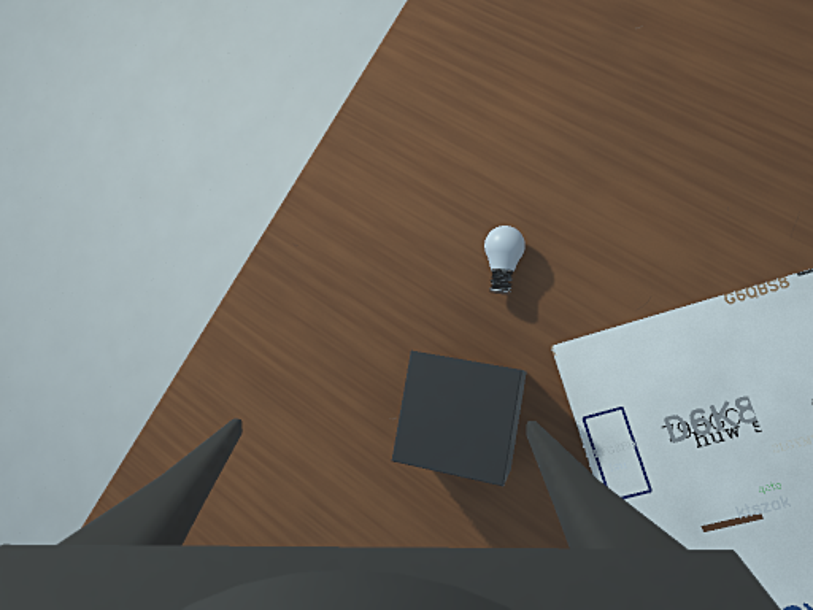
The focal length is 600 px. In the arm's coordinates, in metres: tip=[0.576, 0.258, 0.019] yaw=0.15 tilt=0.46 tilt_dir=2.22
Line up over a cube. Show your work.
Cube: pixel (459, 416)
Spot straight below the gripper: (440, 411)
Gap right in the picture ≈ 0.009 m
Gap up in the picture ≈ -0.002 m
Picture right, in the arm's axes = (cos(yaw), sin(yaw)) = (cos(0.15), sin(0.15)) = (0.989, 0.149)
Picture up, in the arm's axes = (-sin(yaw), cos(yaw)) = (-0.149, 0.989)
Move = gap right × picture right + gap up × picture up = 0.009 × (0.989, 0.149) + (-0.002) × (-0.149, 0.989) = (0.009, -0.001) m
New position = tip + move = (0.576, 0.258) + (0.009, -0.001) = (0.585, 0.257) m
Distance to move = √(0.009² + (-0.001)²) = 0.009 m
Lined up already (within 0.02 m)? 0.009 < 0.02, so yes
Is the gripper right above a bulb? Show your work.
Bulb: pixel (504, 256)
Spot straight below the gripper: (440, 411)
Gap right in the picture ≈ 0.028 m
Gap up in the picture ≈ 0.078 m
Picture right, in the arm's axes = (cos(yaw), sin(yaw)) = (cos(0.15), sin(0.15)) = (0.989, 0.149)
Picture up, in the arm's axes = (-sin(yaw), cos(yaw)) = (-0.149, 0.989)
Move = gap right × picture right + gap up × picture up = 0.028 × (0.989, 0.149) + 0.078 × (-0.149, 0.989) = (0.016, 0.081) m
New position = tip + move = (0.576, 0.258) + (0.016, 0.081) = (0.592, 0.339) m
Distance to move = √(0.016² + 0.081²) = 0.083 m
Lined up (within 0.02 m)? 0.083 ≥ 0.02, so no
